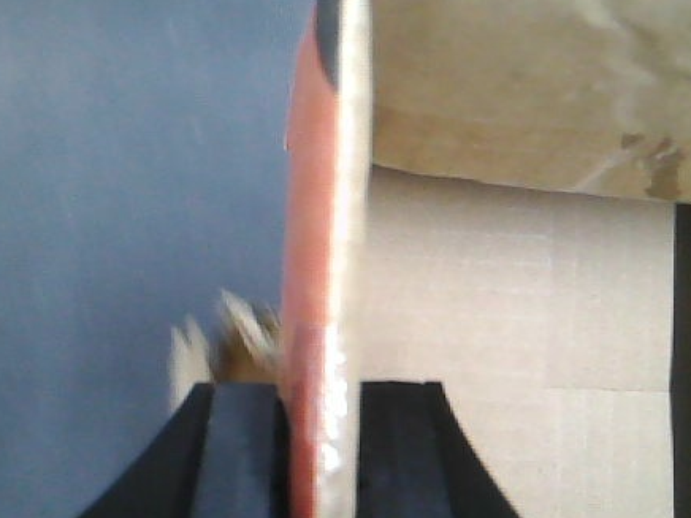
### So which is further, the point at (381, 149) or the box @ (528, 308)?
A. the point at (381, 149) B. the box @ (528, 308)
B

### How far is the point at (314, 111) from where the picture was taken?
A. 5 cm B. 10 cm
B

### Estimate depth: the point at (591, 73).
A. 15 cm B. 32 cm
A

